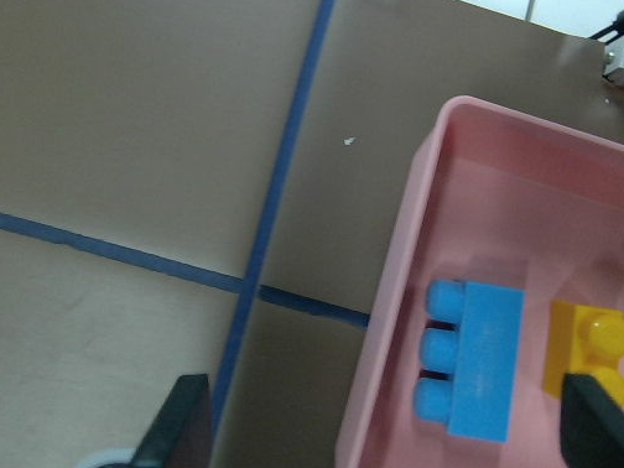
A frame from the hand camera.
For an observer opposite the camera and looking at it, does the yellow block at (591, 338) appear to the right of the blue block at (478, 353)?
no
Scanning the image right to left, which of the blue block at (478, 353) or the yellow block at (591, 338) would the arm reach last?
the blue block
